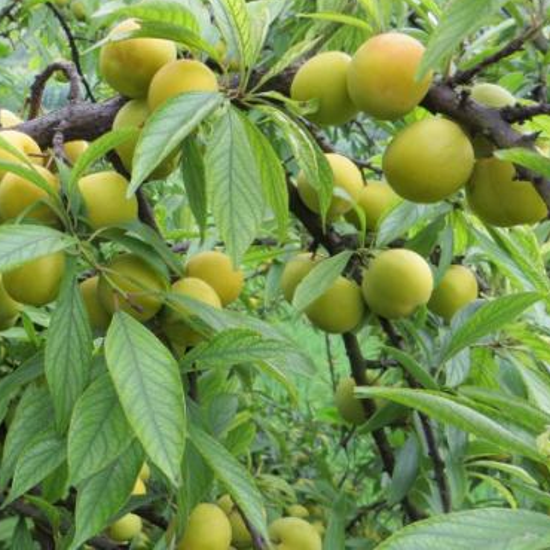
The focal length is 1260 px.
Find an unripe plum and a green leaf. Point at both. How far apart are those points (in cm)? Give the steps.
Unripe plum: pixel (428, 161), depth ~ 64.4 cm
Green leaf: pixel (457, 416), depth ~ 56.9 cm
Difference across the image ~ 12.1 cm
Depth difference = 64.4 - 56.9 = 7.5 cm
Total distance = sqrt(difference across the image**2 + depth difference**2) = sqrt(12.1**2 + 7.5**2) = 14.2 cm
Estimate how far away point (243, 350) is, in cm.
66.3
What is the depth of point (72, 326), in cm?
66.1
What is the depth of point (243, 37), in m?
0.66
